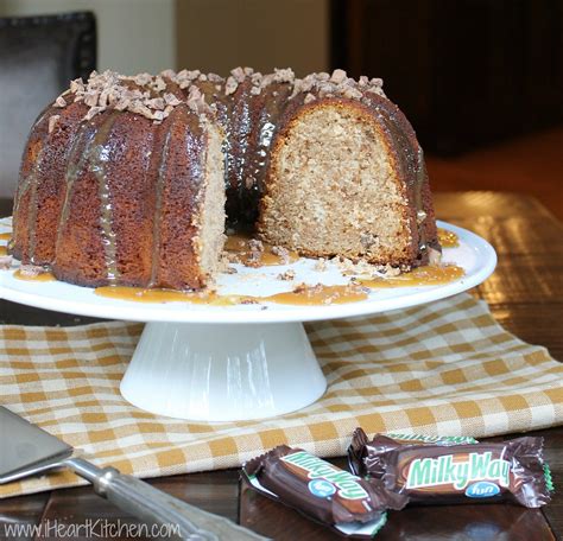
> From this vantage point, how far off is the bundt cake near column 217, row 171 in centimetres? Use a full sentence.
From the viewpoint of this photo, the bundt cake near column 217, row 171 is 102.5 cm away.
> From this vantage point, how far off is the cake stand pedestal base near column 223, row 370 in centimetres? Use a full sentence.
From the viewpoint of this photo, the cake stand pedestal base near column 223, row 370 is 98.4 cm away.
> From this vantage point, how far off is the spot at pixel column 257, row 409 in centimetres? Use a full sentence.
From the viewpoint of this photo, the spot at pixel column 257, row 409 is 98.1 cm away.
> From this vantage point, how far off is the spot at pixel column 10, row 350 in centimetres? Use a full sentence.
From the viewpoint of this photo, the spot at pixel column 10, row 350 is 106.0 cm away.
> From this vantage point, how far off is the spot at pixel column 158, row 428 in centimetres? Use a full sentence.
From the viewpoint of this photo, the spot at pixel column 158, row 428 is 95.9 cm away.
